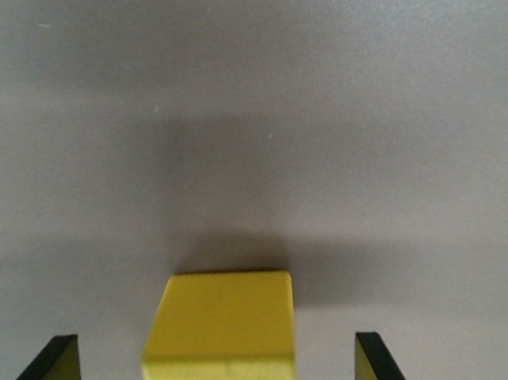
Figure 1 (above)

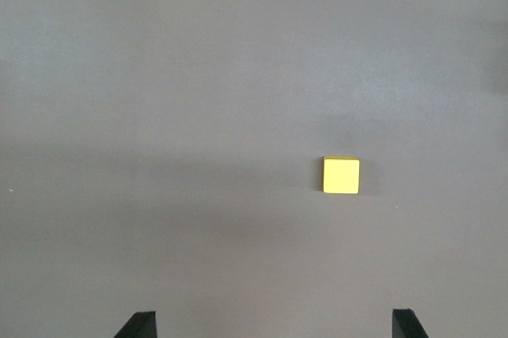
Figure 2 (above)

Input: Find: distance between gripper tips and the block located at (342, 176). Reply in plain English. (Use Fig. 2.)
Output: The block located at (342, 176) is located 42.4 cm from the end effector's fingertips.
